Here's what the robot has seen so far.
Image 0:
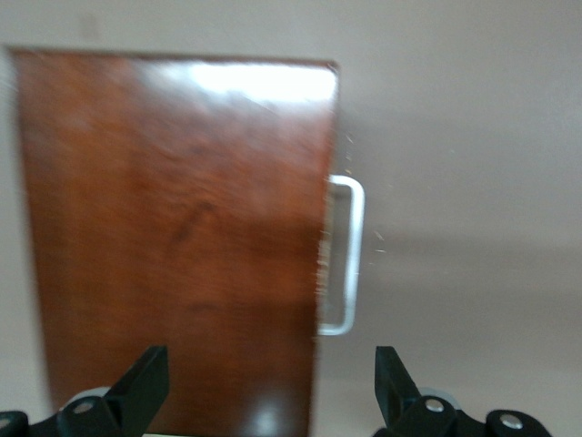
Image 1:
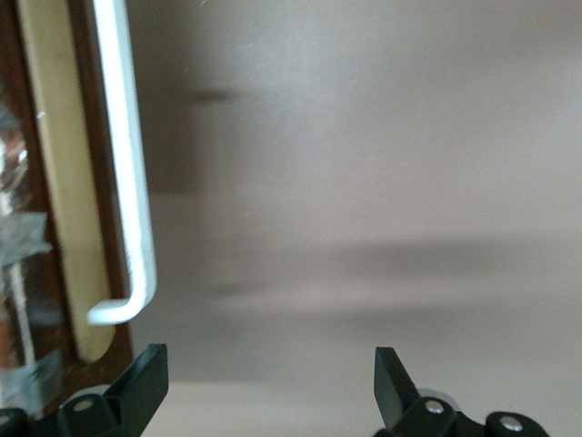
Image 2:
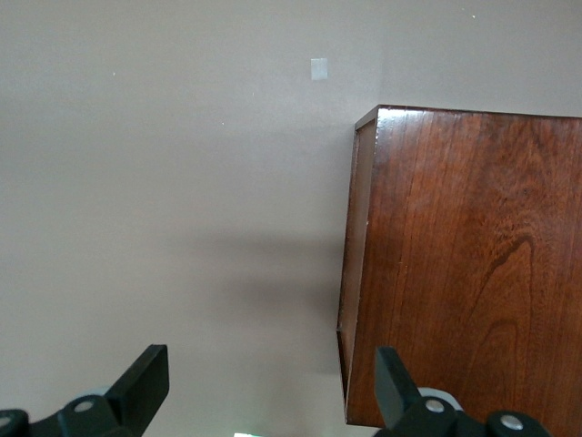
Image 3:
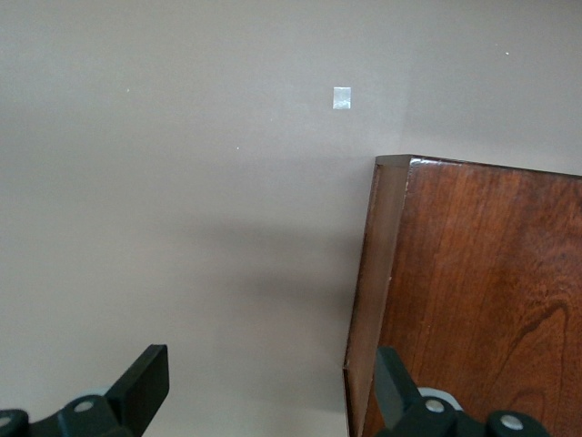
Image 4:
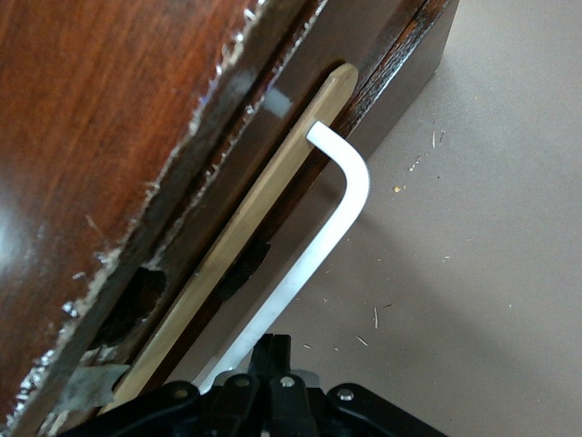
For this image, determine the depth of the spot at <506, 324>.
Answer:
25.6 centimetres
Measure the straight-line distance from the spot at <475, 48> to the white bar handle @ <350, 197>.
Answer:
19.5 centimetres
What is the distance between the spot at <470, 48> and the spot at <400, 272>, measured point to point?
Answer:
16.8 centimetres
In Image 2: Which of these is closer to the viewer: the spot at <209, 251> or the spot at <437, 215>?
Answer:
the spot at <437, 215>
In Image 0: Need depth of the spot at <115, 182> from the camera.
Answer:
28.8 centimetres
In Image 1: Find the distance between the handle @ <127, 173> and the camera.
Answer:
16.2 centimetres
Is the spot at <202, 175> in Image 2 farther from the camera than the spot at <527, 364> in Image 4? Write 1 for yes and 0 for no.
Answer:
1
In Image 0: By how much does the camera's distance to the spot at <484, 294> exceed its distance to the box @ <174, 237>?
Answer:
22.4 centimetres
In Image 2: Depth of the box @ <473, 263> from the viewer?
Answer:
34.9 centimetres
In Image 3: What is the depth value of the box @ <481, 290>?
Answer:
31.9 centimetres
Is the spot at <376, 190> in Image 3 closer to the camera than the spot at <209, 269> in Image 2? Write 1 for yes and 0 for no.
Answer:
1
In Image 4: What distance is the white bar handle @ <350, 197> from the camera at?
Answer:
12.3 centimetres
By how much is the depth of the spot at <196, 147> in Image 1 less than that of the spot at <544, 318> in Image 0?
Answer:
21.5 centimetres
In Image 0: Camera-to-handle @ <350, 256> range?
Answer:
51.6 centimetres
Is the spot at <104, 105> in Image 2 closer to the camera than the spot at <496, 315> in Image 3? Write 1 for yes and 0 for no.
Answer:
0
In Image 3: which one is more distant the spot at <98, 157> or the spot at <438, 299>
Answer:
the spot at <98, 157>
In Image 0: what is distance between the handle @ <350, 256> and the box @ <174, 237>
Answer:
28.8 centimetres
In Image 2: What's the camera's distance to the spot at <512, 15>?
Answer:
49.5 centimetres
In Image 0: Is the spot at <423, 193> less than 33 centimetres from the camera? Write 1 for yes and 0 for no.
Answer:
0
